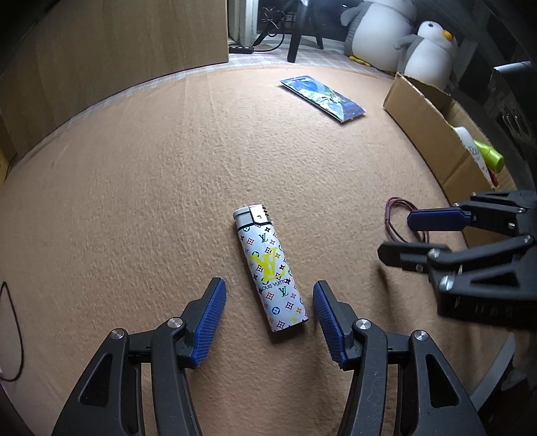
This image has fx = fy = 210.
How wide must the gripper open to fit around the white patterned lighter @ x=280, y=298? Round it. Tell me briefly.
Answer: The white patterned lighter @ x=280, y=298 is approximately 1in in width.
